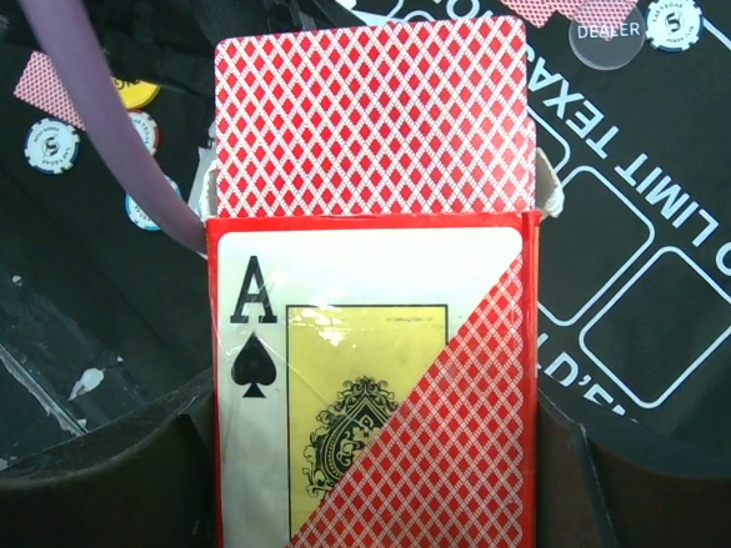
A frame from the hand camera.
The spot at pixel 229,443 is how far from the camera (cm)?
8.6 centimetres.

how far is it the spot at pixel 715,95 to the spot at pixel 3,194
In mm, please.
502 millimetres.

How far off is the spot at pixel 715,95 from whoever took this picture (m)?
0.360 metres.

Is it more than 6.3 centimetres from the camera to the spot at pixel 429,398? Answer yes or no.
Yes.

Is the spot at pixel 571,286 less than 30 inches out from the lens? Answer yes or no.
Yes.

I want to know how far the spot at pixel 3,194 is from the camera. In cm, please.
39.4 centimetres.

